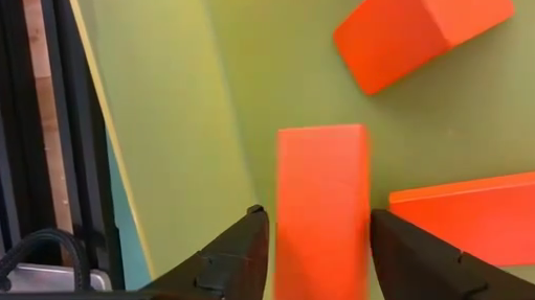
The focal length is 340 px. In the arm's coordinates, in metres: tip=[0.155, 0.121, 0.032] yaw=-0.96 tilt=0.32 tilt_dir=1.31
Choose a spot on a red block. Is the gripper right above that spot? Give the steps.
Red block: pixel (322, 156)
Spot straight below the gripper: (321, 222)
Offset right in the image ≈ 0.000 m
Offset up in the image ≈ 0.022 m
Image right, in the arm's axes = (cos(yaw), sin(yaw)) = (cos(-0.96), sin(-0.96)) = (0.574, -0.819)
Image up, in the arm's axes = (-sin(yaw), cos(yaw)) = (0.819, 0.574)
Move = offset right × image right + offset up × image up = 0.000 × (0.574, -0.819) + 0.022 × (0.819, 0.574) = (0.018, 0.013) m
Goal = tip + move = (0.155, 0.121) + (0.018, 0.013) = (0.173, 0.134) m
Length of the move = √(0.018² + 0.013²) = 0.022 m
Lined up (within 0.02 m)? 0.022 ≥ 0.02, so no
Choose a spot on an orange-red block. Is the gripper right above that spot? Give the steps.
Orange-red block: pixel (429, 8)
Spot straight below the gripper: (321, 222)
Offset right in the image ≈ 0.031 m
Offset up in the image ≈ 0.065 m
Image right, in the arm's axes = (cos(yaw), sin(yaw)) = (cos(-0.96), sin(-0.96)) = (0.574, -0.819)
Image up, in the arm's axes = (-sin(yaw), cos(yaw)) = (0.819, 0.574)
Move = offset right × image right + offset up × image up = 0.031 × (0.574, -0.819) + 0.065 × (0.819, 0.574) = (0.071, 0.012) m
Goal = tip + move = (0.155, 0.121) + (0.071, 0.012) = (0.226, 0.133) m
Length of the move = √(0.071² + 0.012²) = 0.072 m
Lined up (within 0.02 m)? 0.072 ≥ 0.02, so no
